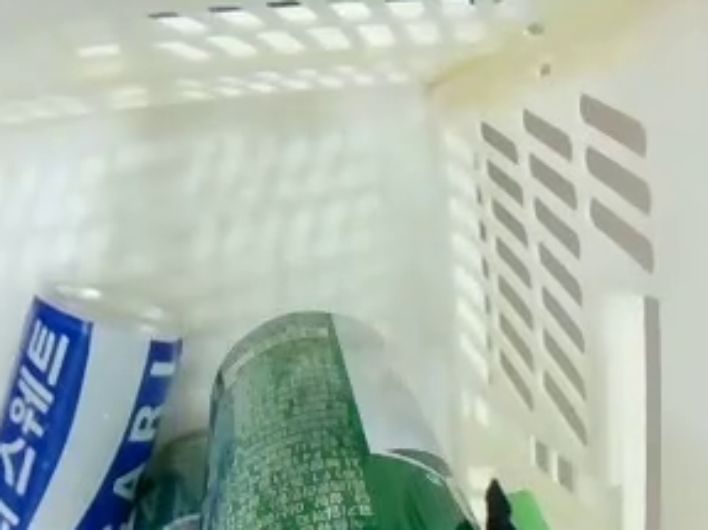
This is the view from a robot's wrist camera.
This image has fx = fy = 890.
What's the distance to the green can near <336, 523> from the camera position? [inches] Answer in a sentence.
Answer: From the lens, the green can near <336, 523> is about 4.9 inches away.
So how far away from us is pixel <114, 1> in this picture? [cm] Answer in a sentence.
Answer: The distance between the lens and pixel <114, 1> is 13.3 centimeters.
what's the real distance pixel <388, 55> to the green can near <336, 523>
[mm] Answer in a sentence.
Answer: A string stretched from pixel <388, 55> to the green can near <336, 523> would measure 158 millimeters.
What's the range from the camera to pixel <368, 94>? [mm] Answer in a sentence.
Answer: In this image, the depth of pixel <368, 94> is roughly 314 millimeters.
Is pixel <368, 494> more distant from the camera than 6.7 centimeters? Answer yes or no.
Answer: yes
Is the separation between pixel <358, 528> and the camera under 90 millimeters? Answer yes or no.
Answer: no
